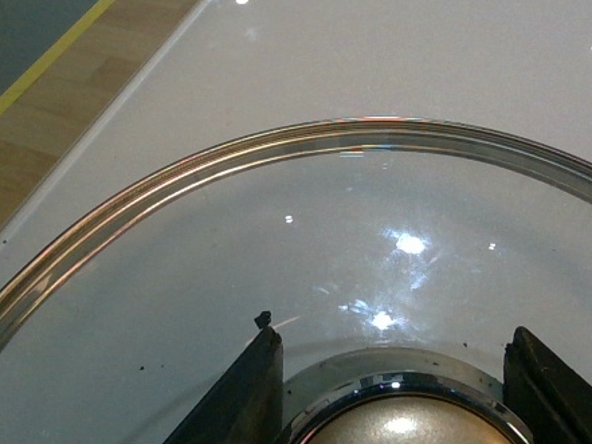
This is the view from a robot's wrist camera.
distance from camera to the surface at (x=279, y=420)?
approx. 3.5 in
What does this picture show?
A clear round lid with a shiny rim and a metallic knob lies on a pale surface, with two dark gripper fingers on either side of the knob and a bit of floor visible in the corner.
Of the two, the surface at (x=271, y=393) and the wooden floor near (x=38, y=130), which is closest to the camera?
the surface at (x=271, y=393)
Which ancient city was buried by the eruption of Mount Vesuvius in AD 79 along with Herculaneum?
Pompeii
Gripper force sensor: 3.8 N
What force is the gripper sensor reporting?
The gripper sensor is reporting 3.8 N.
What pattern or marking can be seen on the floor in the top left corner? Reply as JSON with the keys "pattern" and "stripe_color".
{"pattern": "wood planks", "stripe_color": "yellow"}
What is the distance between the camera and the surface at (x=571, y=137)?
approx. 9.8 in
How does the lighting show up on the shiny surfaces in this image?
It shows up as bright white glare spots.
